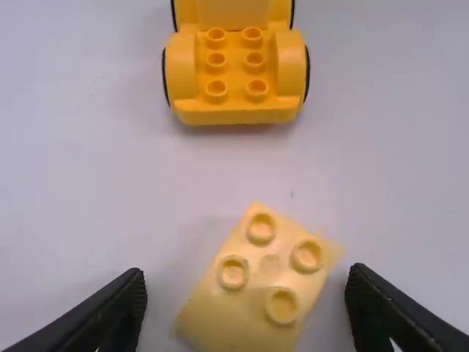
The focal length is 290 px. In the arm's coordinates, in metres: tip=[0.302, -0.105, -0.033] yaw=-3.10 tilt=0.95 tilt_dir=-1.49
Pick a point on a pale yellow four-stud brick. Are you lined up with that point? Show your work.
Pale yellow four-stud brick: pixel (267, 268)
Going straight down, the gripper lands at: (242, 282)
Gap right in the picture ≈ 0.008 m
Gap up in the picture ≈ 0.003 m
Picture right, in the arm's axes = (cos(yaw), sin(yaw)) = (cos(-3.10), sin(-3.10)) = (-0.999, -0.042)
Picture up, in the arm's axes = (-sin(yaw), cos(yaw)) = (0.042, -0.999)
Move = gap right × picture right + gap up × picture up = 0.008 × (-0.999, -0.042) + 0.003 × (0.042, -0.999) = (-0.008, -0.003) m
New position = tip + move = (0.302, -0.105) + (-0.008, -0.003) = (0.294, -0.108) m
Distance to move = √((-0.008)² + (-0.003)²) = 0.009 m
Lined up (within 0.02 m)? 0.009 < 0.02, so yes
